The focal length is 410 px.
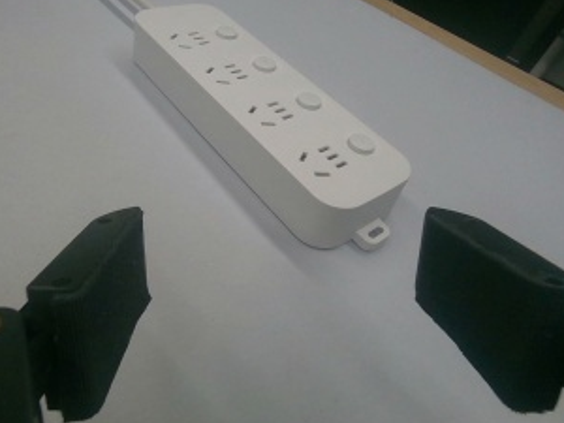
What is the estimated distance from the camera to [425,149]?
29.6cm

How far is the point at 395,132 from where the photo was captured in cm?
30.1

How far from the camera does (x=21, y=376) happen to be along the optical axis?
49 mm

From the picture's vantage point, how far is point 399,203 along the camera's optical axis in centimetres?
25.0

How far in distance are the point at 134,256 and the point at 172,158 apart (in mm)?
148

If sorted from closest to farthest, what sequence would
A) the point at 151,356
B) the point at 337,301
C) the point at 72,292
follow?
the point at 72,292
the point at 151,356
the point at 337,301

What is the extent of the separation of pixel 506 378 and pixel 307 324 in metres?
0.109

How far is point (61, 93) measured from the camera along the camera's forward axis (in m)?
0.238

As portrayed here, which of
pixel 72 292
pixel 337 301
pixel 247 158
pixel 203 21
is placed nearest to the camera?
pixel 72 292

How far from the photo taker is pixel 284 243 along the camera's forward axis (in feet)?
0.682

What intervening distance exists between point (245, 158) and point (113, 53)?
5.74 inches

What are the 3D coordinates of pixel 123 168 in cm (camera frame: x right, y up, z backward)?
(-8.6, 2.3, -21.2)

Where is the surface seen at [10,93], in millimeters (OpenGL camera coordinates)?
(-163, 71, -226)

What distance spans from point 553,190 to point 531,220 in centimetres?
4.7

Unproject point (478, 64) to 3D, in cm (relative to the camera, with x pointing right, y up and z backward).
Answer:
(18.8, 14.2, -41.4)

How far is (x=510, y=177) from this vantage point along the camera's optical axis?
301 millimetres

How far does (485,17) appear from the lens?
178.5 centimetres

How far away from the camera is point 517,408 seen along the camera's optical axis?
0.078 metres

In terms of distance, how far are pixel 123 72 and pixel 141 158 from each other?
0.283 ft

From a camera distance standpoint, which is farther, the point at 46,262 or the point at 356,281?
the point at 356,281

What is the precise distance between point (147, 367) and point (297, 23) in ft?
1.111

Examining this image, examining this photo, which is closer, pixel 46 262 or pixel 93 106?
pixel 46 262

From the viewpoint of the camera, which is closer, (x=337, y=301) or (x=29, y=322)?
(x=29, y=322)
